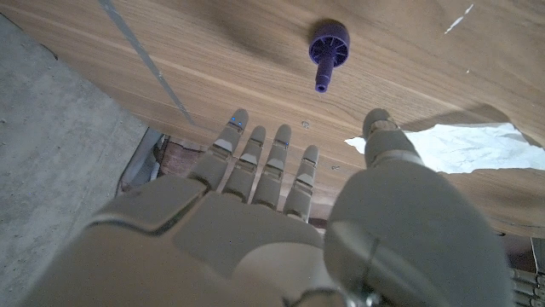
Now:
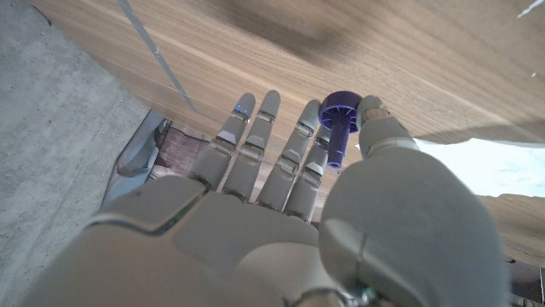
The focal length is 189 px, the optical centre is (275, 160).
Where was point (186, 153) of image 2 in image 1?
[186, 165]
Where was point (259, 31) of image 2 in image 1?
[252, 53]
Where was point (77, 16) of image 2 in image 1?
[85, 50]
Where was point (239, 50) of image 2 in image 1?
[235, 69]
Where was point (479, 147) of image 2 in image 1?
[444, 132]
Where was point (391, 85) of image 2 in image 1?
[365, 87]
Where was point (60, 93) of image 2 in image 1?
[67, 120]
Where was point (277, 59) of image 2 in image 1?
[268, 73]
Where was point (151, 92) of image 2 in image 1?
[150, 110]
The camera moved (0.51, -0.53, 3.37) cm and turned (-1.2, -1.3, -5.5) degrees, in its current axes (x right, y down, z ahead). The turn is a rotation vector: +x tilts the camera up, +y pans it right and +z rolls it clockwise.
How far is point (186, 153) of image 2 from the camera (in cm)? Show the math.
In image 1: (186, 165)
Lens distortion: small
With the camera's turn undone = (186, 165) rotated by (1.2, 1.3, 5.5) degrees = (191, 153)
Parallax in x = 191 - 186 = 5 px, too small to triangulate
Estimated depth ≈ 75.9 cm
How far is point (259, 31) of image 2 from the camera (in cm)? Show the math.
In image 1: (252, 53)
Lens distortion: small, but non-square pixels can throw off triangulation
Estimated depth ≈ 18.1 cm
